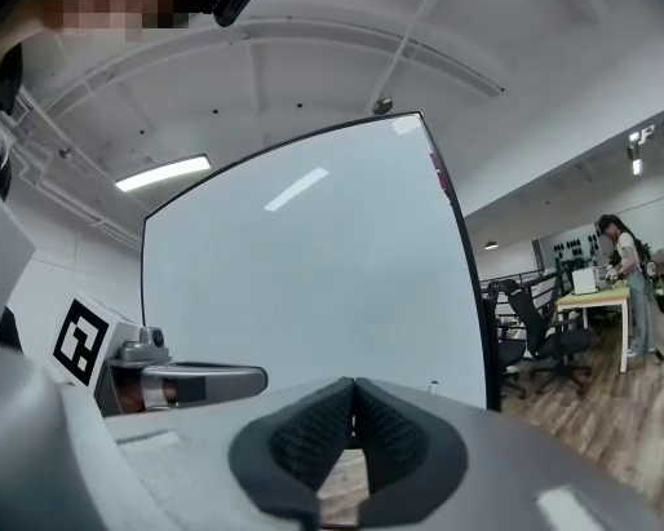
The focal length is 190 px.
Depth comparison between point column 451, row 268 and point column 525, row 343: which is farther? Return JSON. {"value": "point column 525, row 343"}
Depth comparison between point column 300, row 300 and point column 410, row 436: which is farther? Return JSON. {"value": "point column 300, row 300"}
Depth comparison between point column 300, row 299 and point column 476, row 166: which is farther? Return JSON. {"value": "point column 476, row 166"}
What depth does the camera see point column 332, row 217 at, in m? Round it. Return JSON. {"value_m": 0.49}
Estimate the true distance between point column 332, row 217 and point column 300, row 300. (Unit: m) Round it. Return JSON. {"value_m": 0.22}
